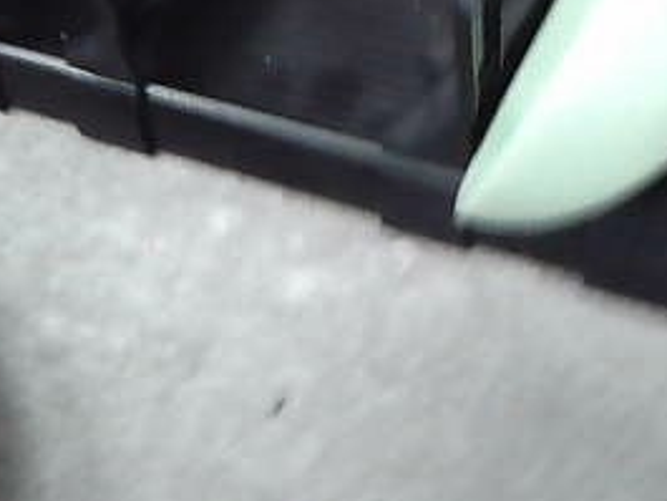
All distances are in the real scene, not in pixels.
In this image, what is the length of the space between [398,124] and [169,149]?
0.068 meters

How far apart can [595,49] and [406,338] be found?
121 millimetres

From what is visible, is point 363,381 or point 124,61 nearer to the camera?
point 363,381

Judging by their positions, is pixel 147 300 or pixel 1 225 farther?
pixel 1 225

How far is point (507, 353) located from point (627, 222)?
0.040 meters

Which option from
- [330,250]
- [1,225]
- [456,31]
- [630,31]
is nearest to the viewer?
[630,31]

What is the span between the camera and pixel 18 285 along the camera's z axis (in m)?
0.293

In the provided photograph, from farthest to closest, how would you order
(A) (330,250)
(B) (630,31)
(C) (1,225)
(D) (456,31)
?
(C) (1,225) > (A) (330,250) > (D) (456,31) > (B) (630,31)

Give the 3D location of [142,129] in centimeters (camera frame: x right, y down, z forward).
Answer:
(-5.0, -3.2, 30.1)

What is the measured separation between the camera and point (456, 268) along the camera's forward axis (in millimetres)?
271

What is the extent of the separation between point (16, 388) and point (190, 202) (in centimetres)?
6.5

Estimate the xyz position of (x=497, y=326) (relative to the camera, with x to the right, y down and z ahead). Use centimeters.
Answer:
(3.8, 1.7, 26.1)

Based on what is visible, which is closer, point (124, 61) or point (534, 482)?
point (534, 482)

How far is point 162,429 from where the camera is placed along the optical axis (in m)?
0.261

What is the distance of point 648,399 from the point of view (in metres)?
0.244

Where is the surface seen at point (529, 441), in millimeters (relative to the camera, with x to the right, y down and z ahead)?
(42, 41, 243)

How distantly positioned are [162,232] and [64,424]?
0.184 ft

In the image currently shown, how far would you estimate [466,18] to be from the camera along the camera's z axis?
219 millimetres

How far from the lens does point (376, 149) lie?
0.266 metres

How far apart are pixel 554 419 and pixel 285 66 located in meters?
0.124

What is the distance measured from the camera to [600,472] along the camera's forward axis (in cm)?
23.6

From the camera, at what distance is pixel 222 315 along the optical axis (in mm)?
276

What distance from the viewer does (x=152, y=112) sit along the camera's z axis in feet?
0.971
